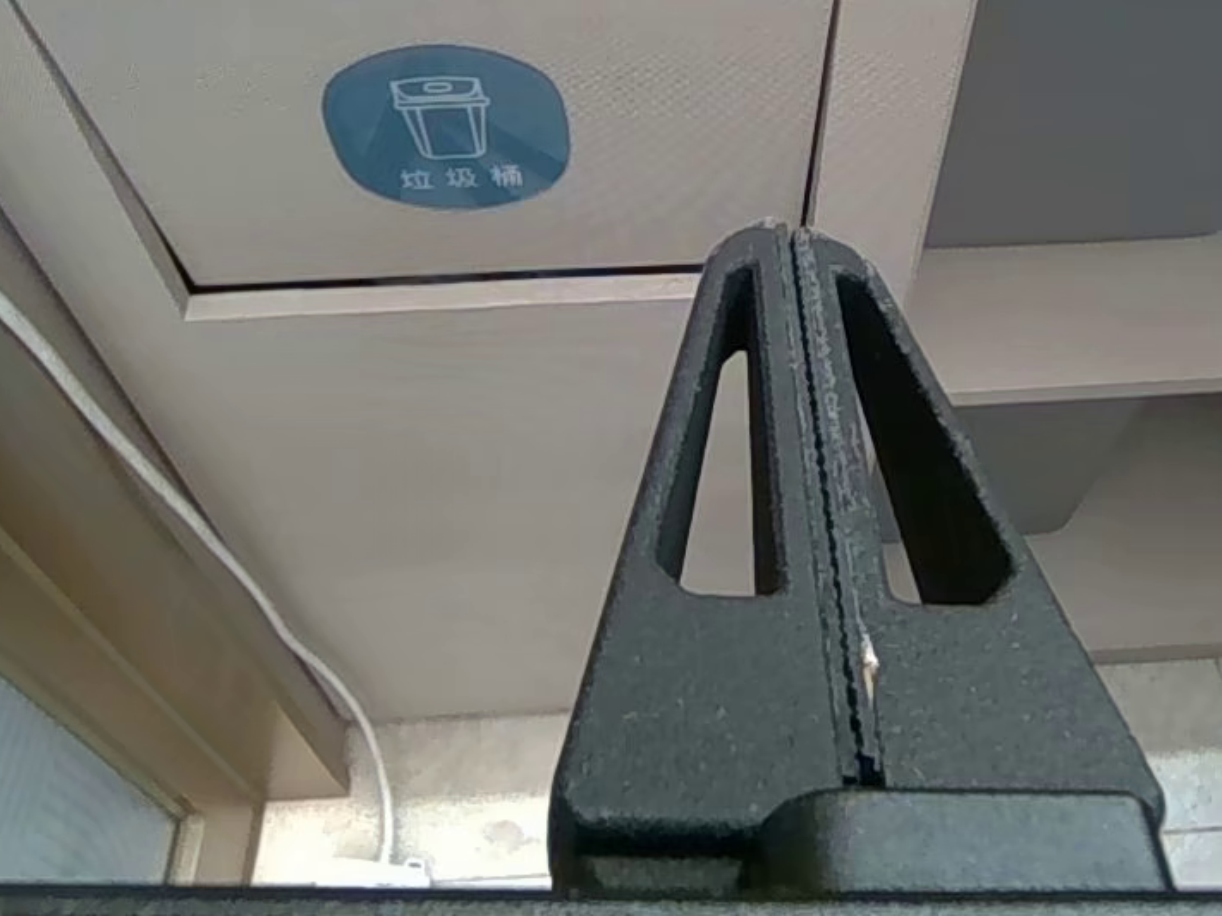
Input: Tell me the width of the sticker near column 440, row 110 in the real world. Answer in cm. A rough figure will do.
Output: 10 centimeters
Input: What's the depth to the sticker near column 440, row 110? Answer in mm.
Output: 463 millimeters
